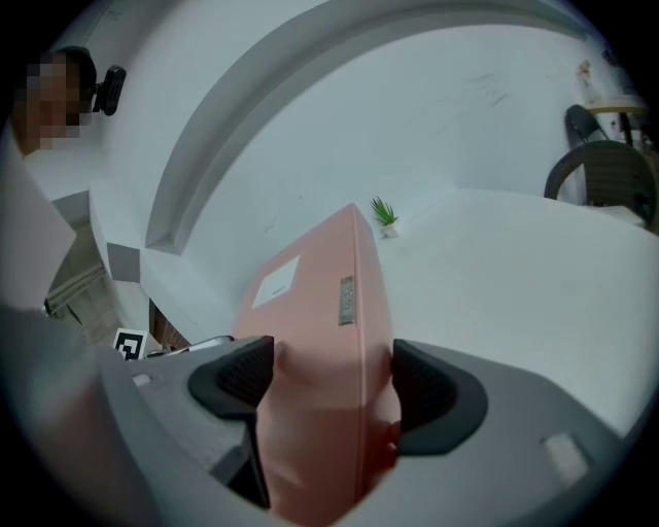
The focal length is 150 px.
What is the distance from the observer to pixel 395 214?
479 mm

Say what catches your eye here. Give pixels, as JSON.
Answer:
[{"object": "small strip", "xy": [346, 300]}]

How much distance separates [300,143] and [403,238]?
0.452 meters

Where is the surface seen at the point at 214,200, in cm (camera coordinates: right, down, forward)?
(-49.6, -26.8, 55.3)

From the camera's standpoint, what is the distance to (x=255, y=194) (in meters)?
0.523

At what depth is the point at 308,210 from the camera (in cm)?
52.0

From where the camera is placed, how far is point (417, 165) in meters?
0.406

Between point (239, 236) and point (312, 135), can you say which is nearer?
point (312, 135)

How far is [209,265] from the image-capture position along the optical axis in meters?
0.700

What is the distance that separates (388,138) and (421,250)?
1.174ft

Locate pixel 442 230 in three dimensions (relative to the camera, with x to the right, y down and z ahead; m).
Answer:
(0.300, -0.086, 0.360)

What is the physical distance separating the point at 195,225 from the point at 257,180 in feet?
1.446

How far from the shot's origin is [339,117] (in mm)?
383

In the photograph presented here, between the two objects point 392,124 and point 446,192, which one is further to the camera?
point 446,192

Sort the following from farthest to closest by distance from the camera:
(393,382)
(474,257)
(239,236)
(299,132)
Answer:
1. (239,236)
2. (299,132)
3. (474,257)
4. (393,382)

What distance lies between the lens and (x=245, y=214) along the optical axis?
1.840 feet

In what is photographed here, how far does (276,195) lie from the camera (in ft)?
1.689

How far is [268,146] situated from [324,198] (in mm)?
278
